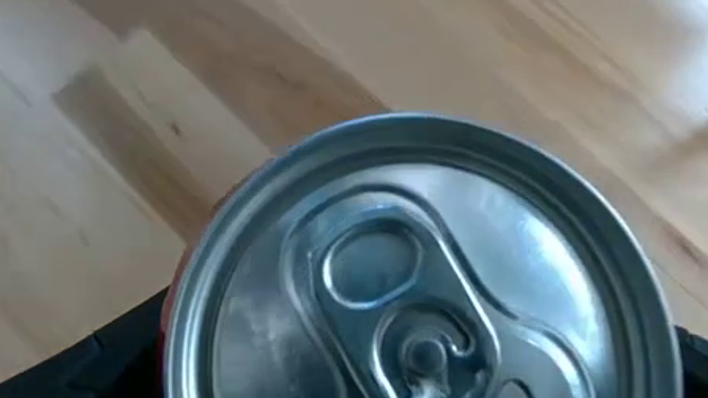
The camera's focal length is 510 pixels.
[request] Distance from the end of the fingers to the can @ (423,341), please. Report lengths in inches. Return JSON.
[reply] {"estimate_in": 1.8}
